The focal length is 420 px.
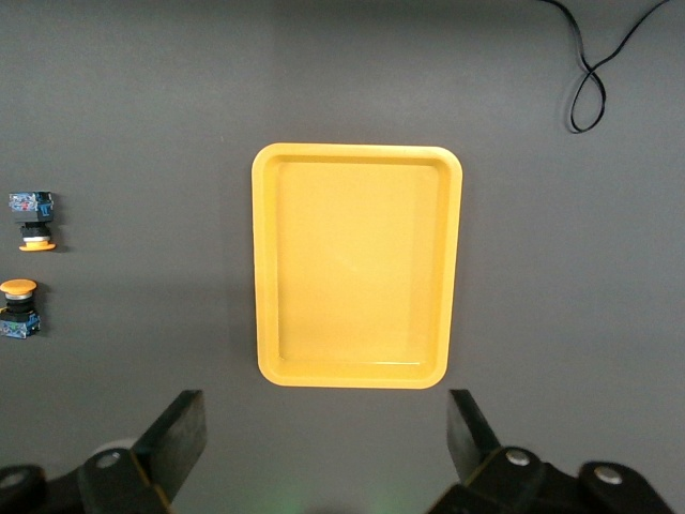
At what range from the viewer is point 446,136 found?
0.534 meters

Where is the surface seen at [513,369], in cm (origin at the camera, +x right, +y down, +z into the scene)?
(24.7, 16.4, 60.7)

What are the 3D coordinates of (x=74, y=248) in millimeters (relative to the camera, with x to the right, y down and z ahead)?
(-382, -14, 578)

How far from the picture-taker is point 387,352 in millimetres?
603

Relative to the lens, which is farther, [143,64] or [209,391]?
[209,391]

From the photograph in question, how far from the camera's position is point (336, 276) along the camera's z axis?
57.7 cm

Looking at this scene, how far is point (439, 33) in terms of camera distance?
508mm

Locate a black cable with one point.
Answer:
[594, 76]

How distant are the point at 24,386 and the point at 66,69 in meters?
0.469

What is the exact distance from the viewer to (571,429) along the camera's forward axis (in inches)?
24.70

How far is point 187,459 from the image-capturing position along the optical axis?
13.7cm

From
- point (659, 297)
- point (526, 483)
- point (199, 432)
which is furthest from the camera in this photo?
point (659, 297)

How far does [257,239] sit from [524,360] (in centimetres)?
42.0

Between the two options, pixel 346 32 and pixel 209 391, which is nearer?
pixel 346 32

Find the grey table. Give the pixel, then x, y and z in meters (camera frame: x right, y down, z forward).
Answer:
[128, 108], at (-0.282, -0.195, 0.534)

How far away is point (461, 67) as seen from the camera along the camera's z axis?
1.692ft

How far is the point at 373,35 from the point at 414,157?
0.158 meters

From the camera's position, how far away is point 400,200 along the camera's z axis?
1.810 feet

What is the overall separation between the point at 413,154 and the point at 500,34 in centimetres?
18.1

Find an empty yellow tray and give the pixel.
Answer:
[269, 269]
